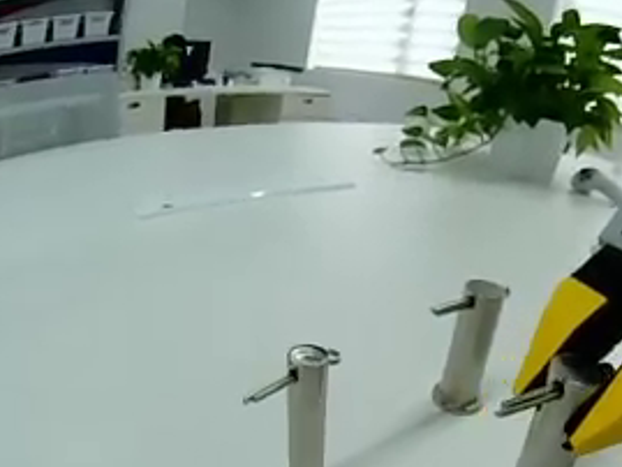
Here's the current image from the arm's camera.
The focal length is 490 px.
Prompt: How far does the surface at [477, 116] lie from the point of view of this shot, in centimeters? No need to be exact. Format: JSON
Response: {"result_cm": 82}

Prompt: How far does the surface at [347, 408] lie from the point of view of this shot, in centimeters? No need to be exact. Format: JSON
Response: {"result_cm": 23}

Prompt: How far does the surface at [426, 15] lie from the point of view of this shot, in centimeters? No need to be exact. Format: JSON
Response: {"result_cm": 325}

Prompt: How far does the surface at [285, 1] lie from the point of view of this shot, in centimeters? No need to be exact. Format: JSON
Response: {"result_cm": 455}

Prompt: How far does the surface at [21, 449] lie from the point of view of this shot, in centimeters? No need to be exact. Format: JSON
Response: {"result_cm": 18}

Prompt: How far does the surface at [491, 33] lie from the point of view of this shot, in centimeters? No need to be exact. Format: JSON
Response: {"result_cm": 84}

